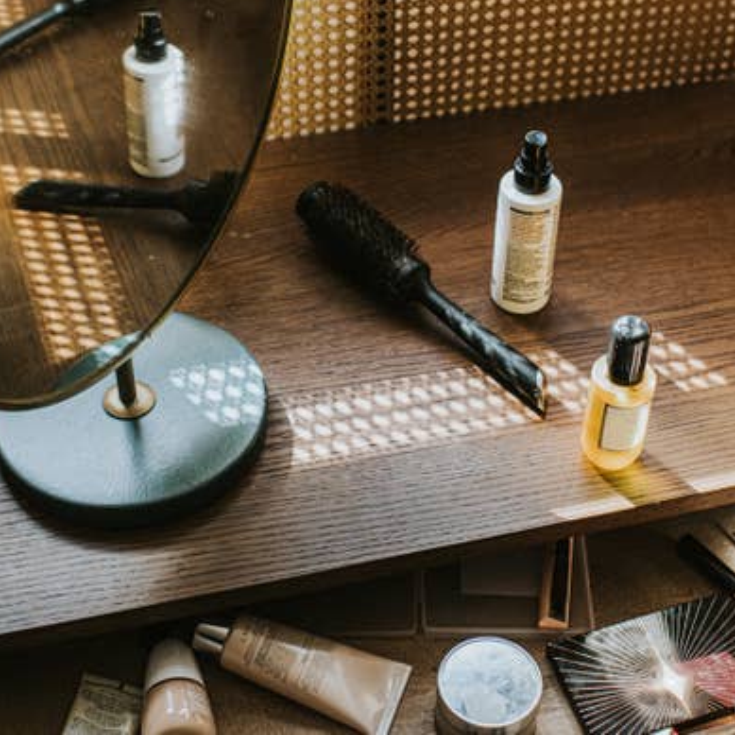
* **direct distance the small glass bottle @ (620, 397)–the white plastic container @ (526, 229):** 0.15 m
* **the mirror stand observed depth:** 1.29 m
* **the small glass bottle @ (620, 397) depth from viewpoint:** 1.26 m
* **the round barrel hair brush @ (407, 280) depth from viewpoint:** 1.39 m
* **farther one between the spot at pixel (127, 520) and the spot at pixel (16, 53):** The spot at pixel (127, 520)
* **relative depth the spot at pixel (535, 603) wrt the spot at pixel (70, 42):** 0.24 m
* **the white plastic container @ (526, 229) observed depth:** 1.35 m
